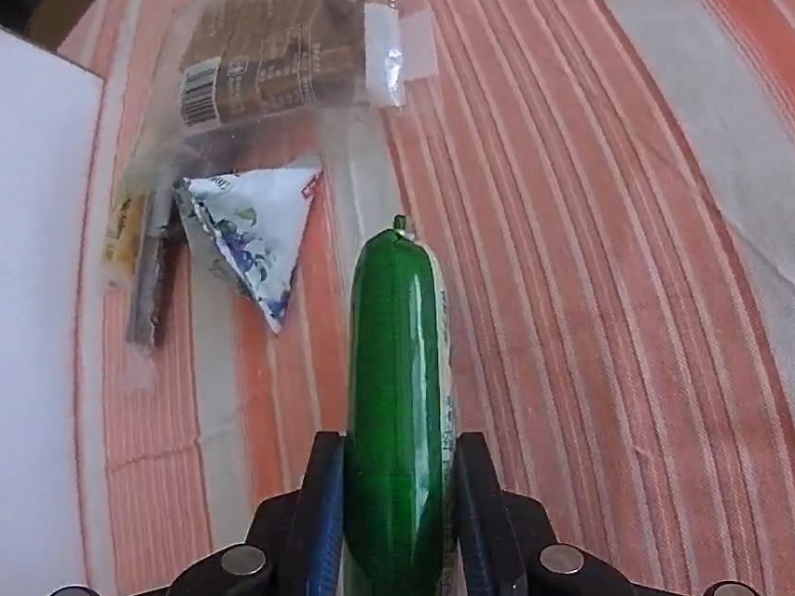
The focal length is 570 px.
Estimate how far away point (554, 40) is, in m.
0.139
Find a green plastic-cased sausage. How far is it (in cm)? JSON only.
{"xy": [400, 420], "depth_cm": 10.0}
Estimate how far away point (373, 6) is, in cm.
17.6
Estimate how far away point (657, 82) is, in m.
0.119
